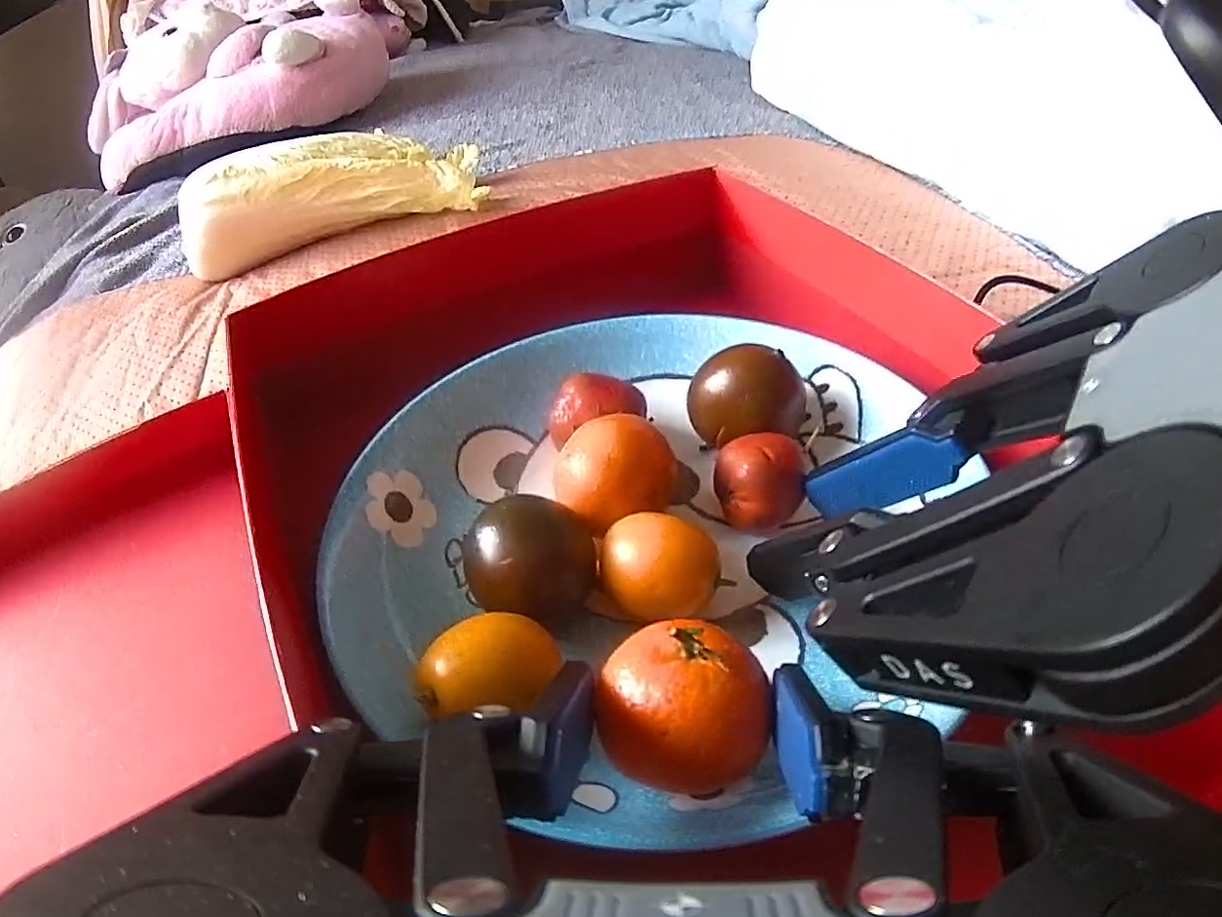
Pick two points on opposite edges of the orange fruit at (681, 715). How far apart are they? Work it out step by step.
Real span: about 3.7 cm
Endpoints: (678, 792), (686, 620)
Apparent span = sqrt((686 - 678)^2 + (792 - 620)^2) = 172 px
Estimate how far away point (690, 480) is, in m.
0.252
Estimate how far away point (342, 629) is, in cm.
17.6
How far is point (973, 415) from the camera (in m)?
0.174
